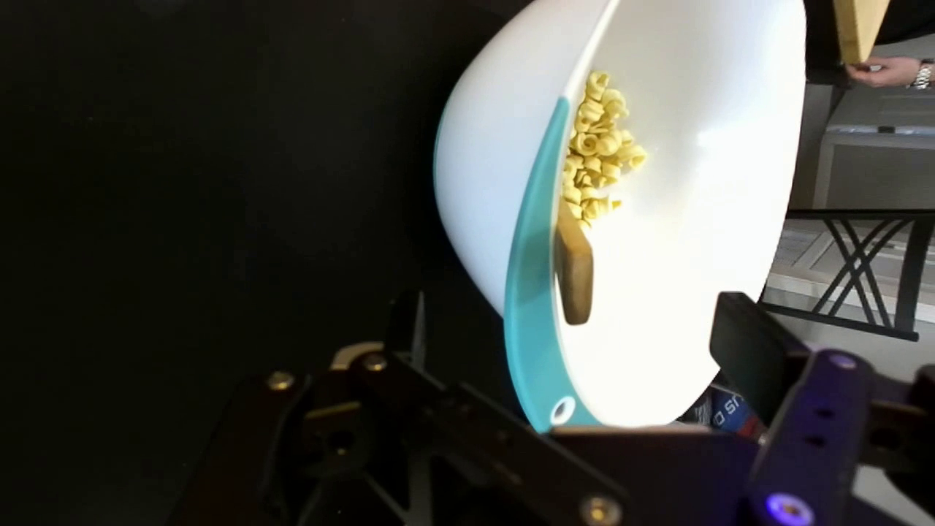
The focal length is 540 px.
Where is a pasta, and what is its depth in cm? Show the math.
Location: (605, 150)
Opposite edges: (588, 228), (621, 93)
Span in pixels = sqrt((621 - 588)**2 + (228 - 93)**2) = 139 px
Real span ~ 10.8 cm
Distance = focal length * real span / span in pixels = 540 * 10.8 / 139 = 42.0 cm
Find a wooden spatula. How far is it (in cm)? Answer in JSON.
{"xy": [573, 247], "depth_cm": 16.6}
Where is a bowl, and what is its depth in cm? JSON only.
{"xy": [703, 59], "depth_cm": 38.3}
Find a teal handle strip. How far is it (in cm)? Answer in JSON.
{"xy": [543, 386], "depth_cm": 23.0}
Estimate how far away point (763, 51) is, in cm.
37.0
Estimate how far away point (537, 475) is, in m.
0.07
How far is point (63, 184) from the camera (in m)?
0.23
